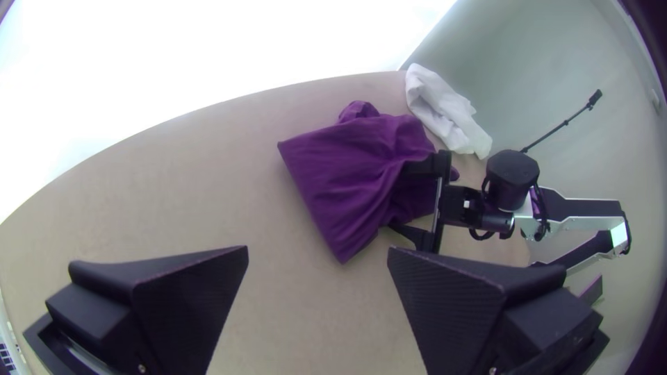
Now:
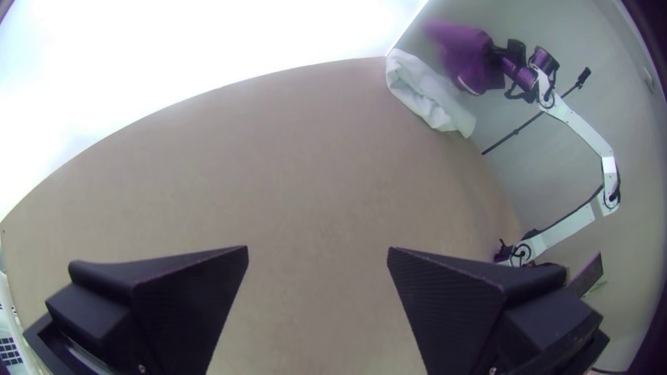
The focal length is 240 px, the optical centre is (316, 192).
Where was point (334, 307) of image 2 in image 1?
[352, 342]
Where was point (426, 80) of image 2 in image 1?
[445, 99]
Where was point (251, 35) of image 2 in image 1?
[265, 39]
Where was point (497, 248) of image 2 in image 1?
hidden
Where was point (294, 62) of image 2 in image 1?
[307, 70]
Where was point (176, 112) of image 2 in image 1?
[184, 124]
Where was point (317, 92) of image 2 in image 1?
[337, 109]
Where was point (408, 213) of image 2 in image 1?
hidden
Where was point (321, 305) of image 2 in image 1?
[339, 340]
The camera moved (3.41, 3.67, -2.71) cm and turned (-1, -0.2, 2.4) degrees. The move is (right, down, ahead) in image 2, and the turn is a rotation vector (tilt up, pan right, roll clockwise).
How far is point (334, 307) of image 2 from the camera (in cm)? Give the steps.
In image 1: (352, 342)
Lens distortion: too large to triangulate
Depth by eye: about 31.6 cm
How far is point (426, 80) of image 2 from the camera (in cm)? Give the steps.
In image 1: (445, 99)
Lens distortion: too large to triangulate
Depth by eye: about 59.1 cm
